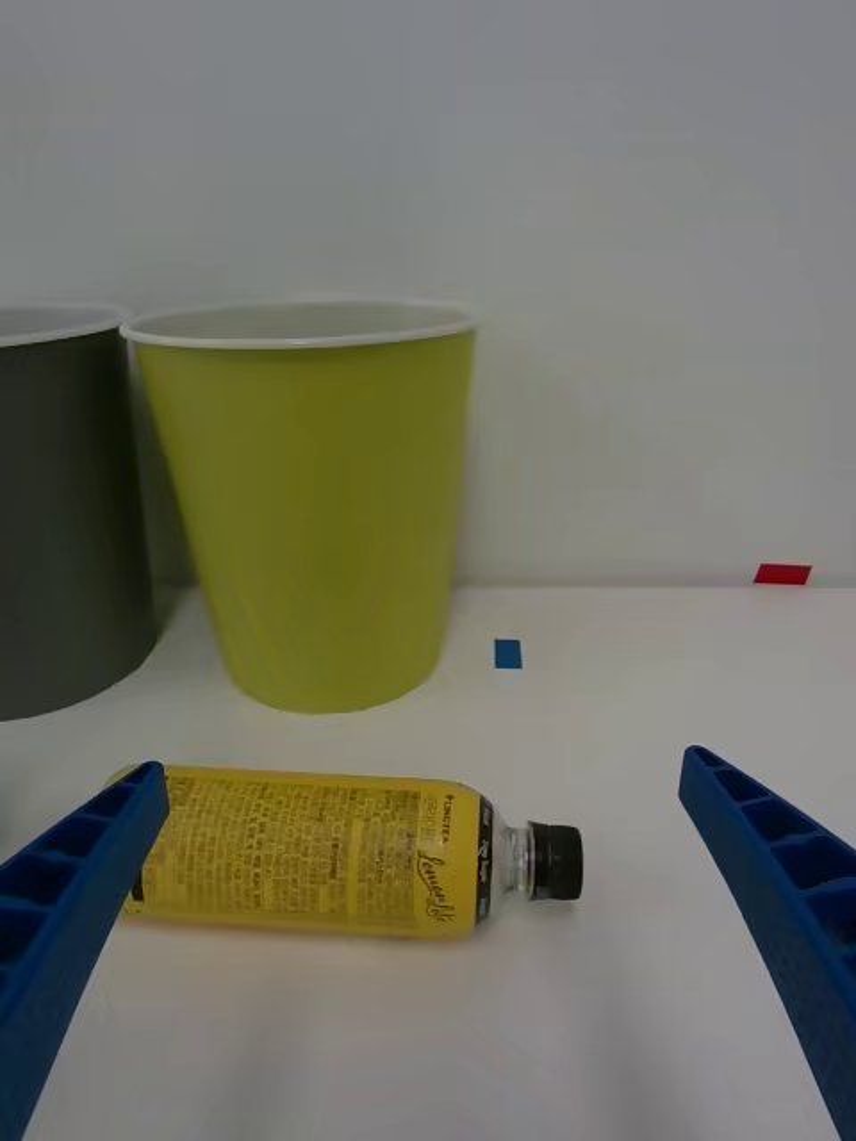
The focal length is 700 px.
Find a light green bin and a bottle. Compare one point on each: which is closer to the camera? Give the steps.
Light green bin: pixel (311, 498), depth ≈ 36.8 cm
Bottle: pixel (304, 876), depth ≈ 27.5 cm
Comparison: 27.5 < 36.8
Closer: bottle
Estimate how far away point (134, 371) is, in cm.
47.3
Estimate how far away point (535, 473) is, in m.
0.550
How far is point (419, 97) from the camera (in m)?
0.428
